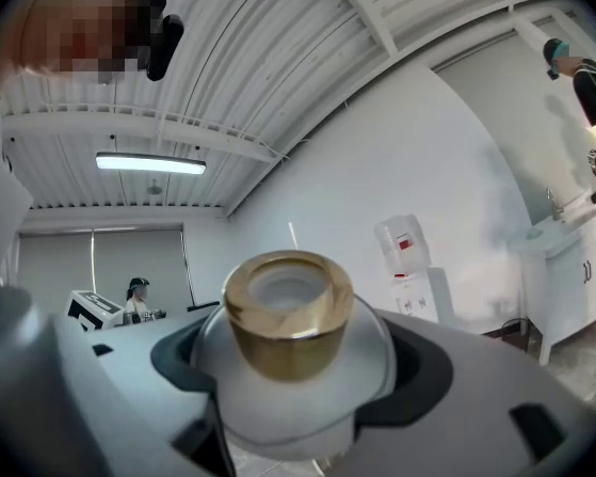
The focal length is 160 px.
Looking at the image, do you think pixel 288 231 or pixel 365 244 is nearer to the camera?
pixel 365 244

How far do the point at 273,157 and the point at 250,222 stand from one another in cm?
140.4

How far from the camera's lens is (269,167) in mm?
2372

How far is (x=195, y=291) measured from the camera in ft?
8.87

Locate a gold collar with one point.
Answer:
(287,313)

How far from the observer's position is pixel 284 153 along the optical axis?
2.15 meters

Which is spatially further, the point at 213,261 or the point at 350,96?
the point at 213,261

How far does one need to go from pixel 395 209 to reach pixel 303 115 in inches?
64.50

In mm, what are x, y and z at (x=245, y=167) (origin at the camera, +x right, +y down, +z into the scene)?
(-888, -1211, 2516)

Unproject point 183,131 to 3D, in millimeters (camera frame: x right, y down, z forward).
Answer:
(-1236, -1143, 1317)

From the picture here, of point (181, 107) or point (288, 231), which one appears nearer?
point (181, 107)

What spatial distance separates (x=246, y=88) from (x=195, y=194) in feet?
7.30

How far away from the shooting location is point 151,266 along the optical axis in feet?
8.05

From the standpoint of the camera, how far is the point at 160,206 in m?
2.60

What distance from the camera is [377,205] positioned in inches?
59.68

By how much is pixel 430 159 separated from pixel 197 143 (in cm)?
241.2

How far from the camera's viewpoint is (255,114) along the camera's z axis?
1606mm

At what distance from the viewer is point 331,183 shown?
1868mm
